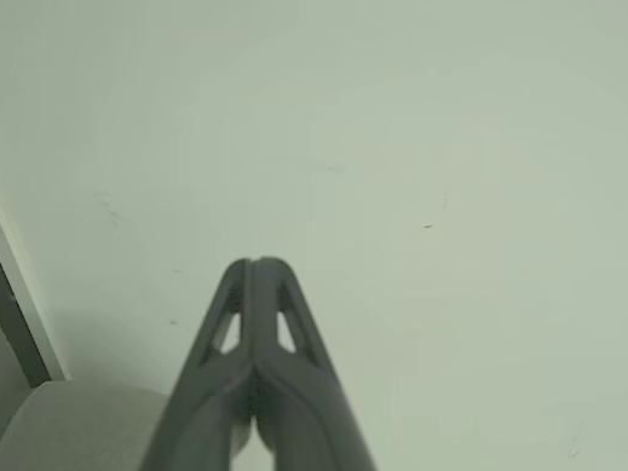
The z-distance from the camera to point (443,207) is 64.7 centimeters.
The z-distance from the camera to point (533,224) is 62.9 centimeters.
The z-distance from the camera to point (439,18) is 58.9 centimeters.
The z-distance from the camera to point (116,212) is 68.3 centimeters.
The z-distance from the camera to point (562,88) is 57.6 centimeters.
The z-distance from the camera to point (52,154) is 63.9 centimeters.
